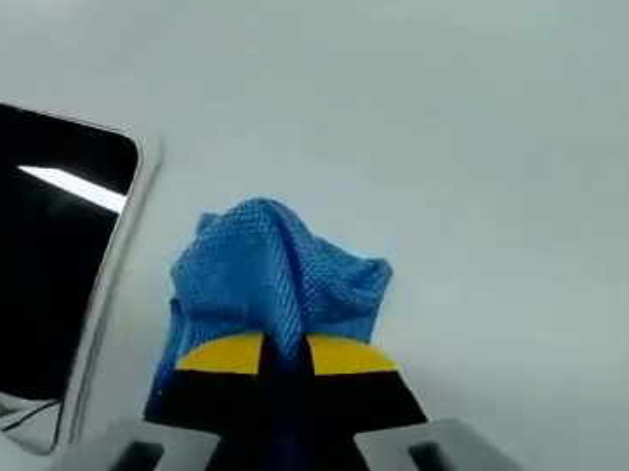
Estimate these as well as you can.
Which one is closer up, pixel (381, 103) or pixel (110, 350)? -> Pixel (110, 350), by the look of it.
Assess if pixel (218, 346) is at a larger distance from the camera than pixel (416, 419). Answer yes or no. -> Yes
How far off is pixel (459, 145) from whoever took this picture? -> I'd estimate 15.5 cm.
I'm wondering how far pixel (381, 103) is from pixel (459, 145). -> Straight line: 4.1 cm.
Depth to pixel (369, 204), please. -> Depth: 14.4 cm.
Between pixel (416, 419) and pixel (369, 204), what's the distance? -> It's about 8.9 cm.
